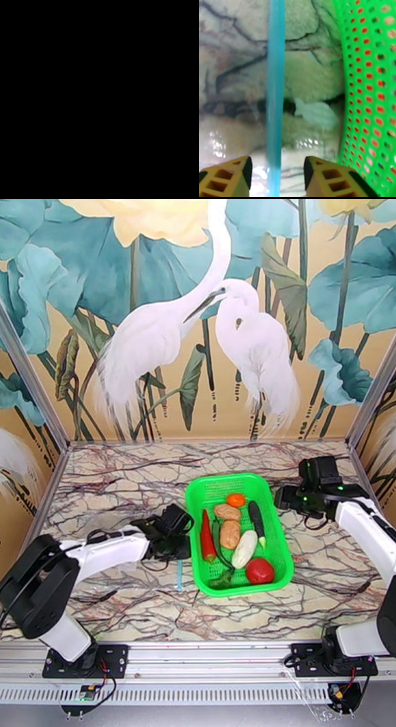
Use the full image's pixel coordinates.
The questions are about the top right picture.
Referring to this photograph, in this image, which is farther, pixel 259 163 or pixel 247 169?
pixel 259 163

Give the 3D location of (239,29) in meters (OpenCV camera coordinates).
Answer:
(-0.044, -0.054, 0.089)

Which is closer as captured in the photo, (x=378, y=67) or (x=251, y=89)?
(x=378, y=67)

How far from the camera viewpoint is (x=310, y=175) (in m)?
0.07

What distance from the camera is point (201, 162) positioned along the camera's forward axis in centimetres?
9.3

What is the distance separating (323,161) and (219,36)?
11.9 centimetres

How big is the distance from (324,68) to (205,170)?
11.8 cm

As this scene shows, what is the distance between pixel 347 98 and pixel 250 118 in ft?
0.28

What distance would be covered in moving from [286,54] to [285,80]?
2.0 centimetres

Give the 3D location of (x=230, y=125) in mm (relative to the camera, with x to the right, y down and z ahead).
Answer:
(-54, 22, 99)

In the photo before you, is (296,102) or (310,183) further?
(296,102)

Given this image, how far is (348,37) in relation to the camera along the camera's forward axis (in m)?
0.10

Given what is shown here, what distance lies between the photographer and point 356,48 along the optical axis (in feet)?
0.31

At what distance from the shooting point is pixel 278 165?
110 mm

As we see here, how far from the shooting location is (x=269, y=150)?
0.11 meters

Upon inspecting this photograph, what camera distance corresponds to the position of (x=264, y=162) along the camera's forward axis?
11.3cm

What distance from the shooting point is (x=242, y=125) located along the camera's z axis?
10.2 cm
